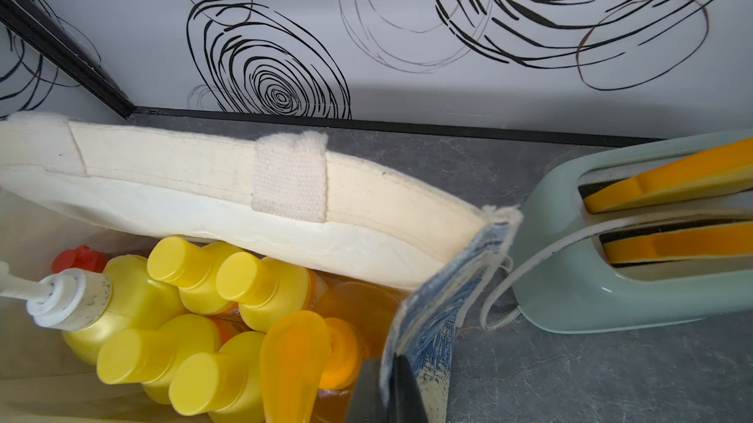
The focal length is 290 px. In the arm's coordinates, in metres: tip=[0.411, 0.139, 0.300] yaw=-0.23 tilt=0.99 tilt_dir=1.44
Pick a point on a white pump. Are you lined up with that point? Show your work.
White pump: at (69, 298)
Spot straight below the gripper: (421, 380)
Offset right in the image: about -0.209 m
Offset up in the image: about 0.038 m
Image right, in the arm's axes = (cos(yaw), sin(yaw)) = (cos(-0.23), sin(-0.23)) = (0.974, -0.228)
Image up, in the arm's axes = (-sin(yaw), cos(yaw)) = (0.228, 0.974)
Move = offset right * image right + offset up * image up = -0.209 * (0.974, -0.228) + 0.038 * (0.228, 0.974) = (-0.195, 0.085) m
New position = tip + move = (0.411, 0.139) + (-0.195, 0.085) = (0.216, 0.224) m
Distance to move = sqrt((-0.195)^2 + 0.085^2) = 0.213 m
Lined up (within 0.02 m)? 0.213 >= 0.02, so no
